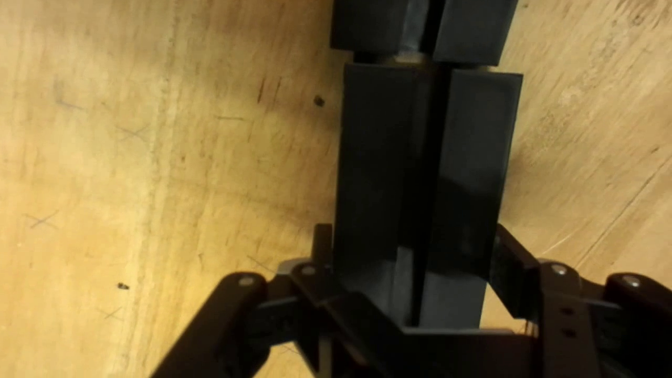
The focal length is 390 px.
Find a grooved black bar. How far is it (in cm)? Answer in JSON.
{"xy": [484, 93], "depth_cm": 13.2}
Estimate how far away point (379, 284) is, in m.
0.152
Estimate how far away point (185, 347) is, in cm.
8.9
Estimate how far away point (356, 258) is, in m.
0.149
